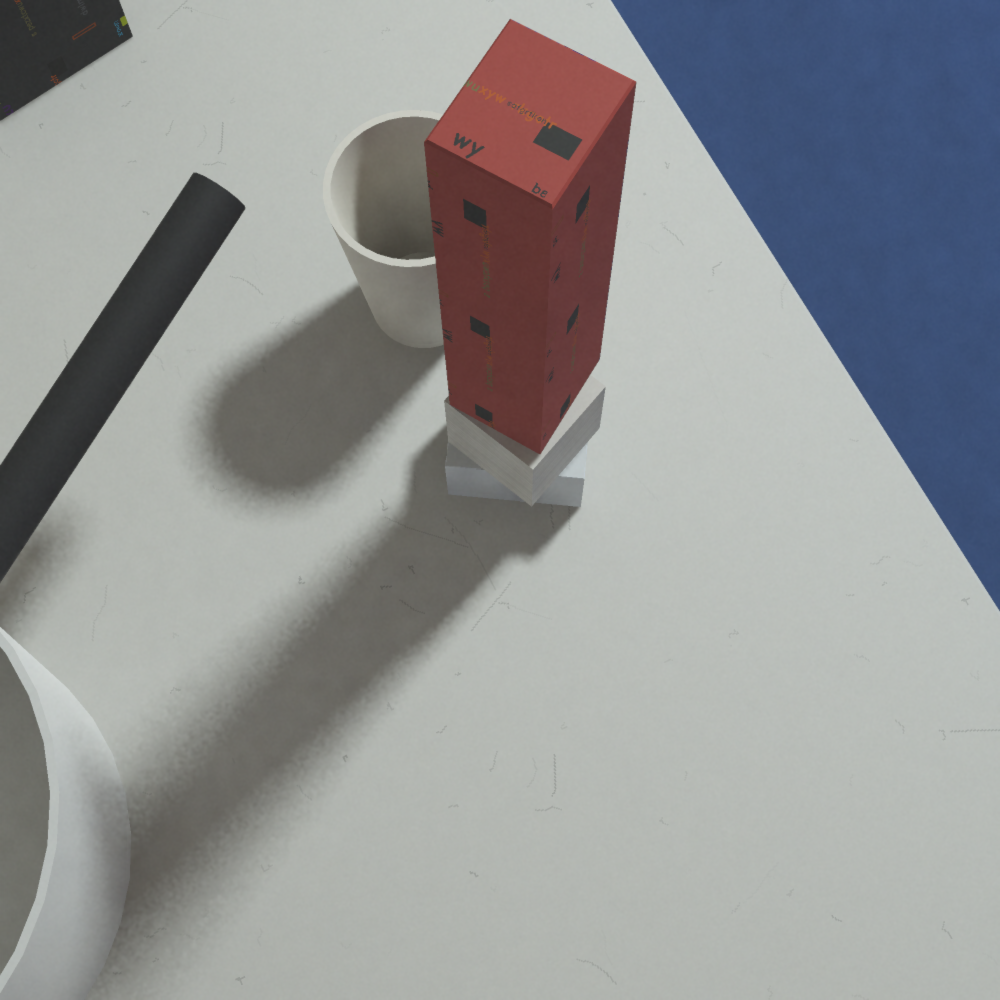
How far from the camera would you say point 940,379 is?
1017 millimetres

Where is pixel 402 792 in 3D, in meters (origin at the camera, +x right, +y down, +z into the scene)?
(-0.039, 0.117, 0.623)

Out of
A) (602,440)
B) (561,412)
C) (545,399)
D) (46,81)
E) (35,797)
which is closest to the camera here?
(545,399)

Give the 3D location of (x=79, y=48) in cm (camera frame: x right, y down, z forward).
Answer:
(-19.4, -20.8, 71.9)

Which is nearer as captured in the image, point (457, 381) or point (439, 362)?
point (457, 381)

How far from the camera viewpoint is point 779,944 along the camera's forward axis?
60.4 cm

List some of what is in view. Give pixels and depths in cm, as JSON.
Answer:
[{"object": "box", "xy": [527, 228], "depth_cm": 42.7}]

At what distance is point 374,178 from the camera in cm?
63.8

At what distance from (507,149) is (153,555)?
30.6 cm

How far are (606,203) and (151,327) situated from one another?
17.6 centimetres

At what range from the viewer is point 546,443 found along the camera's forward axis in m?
0.58

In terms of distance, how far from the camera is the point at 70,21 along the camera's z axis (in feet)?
2.30

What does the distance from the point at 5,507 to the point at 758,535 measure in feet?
1.00

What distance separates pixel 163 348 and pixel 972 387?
0.53m

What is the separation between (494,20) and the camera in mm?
740

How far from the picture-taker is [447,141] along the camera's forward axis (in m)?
0.41

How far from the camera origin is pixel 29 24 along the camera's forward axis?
686 mm

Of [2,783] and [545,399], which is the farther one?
[2,783]
